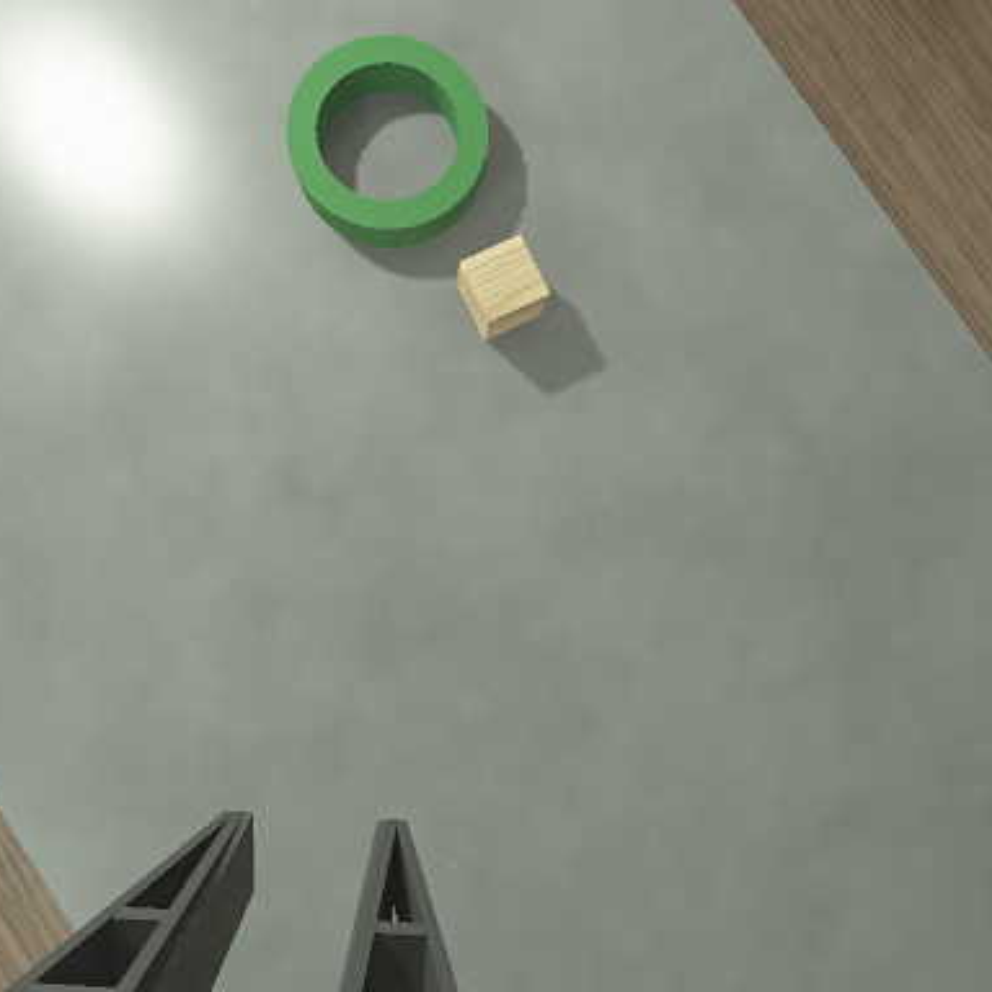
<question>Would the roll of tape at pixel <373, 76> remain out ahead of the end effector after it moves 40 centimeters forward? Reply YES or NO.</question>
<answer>NO.</answer>
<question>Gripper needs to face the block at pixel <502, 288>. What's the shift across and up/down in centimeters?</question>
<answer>Jog 4 centimeters right and 12 centimeters up.</answer>
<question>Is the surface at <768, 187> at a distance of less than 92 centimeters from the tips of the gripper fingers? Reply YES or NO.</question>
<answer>YES.</answer>
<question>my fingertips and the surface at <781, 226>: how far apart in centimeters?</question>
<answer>Around 42 centimeters to the surface at <781, 226>.</answer>
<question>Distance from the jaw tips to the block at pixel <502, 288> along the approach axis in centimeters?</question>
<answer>Close to 27 centimeters.</answer>
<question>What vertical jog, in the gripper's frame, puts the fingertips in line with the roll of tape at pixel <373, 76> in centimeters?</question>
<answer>That's 24 centimeters up, gripper frame.</answer>
